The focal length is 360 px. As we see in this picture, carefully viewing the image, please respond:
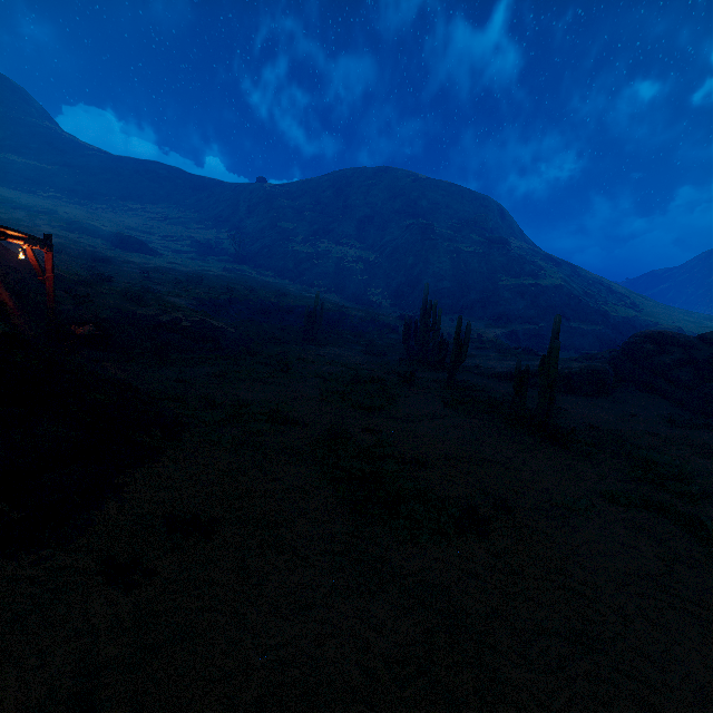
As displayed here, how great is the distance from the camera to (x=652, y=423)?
1403 centimetres

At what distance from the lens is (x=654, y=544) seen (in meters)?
6.15

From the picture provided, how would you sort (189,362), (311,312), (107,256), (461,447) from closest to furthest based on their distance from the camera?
(461,447) → (189,362) → (311,312) → (107,256)

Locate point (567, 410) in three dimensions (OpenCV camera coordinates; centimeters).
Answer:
(880, 225, 1487)

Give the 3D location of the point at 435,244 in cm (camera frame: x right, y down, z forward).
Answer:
(1455, -2075, 6606)

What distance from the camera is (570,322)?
48.3 meters

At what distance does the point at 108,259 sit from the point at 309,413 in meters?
41.6

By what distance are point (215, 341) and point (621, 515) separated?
19047mm

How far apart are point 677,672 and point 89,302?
22.6m

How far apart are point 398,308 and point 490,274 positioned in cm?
1754

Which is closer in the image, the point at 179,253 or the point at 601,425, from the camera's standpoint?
the point at 601,425

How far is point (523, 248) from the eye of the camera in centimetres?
7512

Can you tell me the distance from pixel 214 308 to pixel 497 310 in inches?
1546

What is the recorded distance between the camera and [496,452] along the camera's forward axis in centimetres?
969

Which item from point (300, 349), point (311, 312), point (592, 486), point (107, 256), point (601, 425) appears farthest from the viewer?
point (107, 256)

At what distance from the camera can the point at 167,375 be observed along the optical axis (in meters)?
14.7

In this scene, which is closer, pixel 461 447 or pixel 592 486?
pixel 592 486

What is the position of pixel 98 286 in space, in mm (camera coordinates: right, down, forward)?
(-15554, -4199, 21500)

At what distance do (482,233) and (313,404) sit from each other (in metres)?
72.4

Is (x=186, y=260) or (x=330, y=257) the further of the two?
(x=330, y=257)

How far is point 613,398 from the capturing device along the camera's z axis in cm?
1783

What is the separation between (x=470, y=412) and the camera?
1322cm

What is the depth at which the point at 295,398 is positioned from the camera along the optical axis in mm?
13211
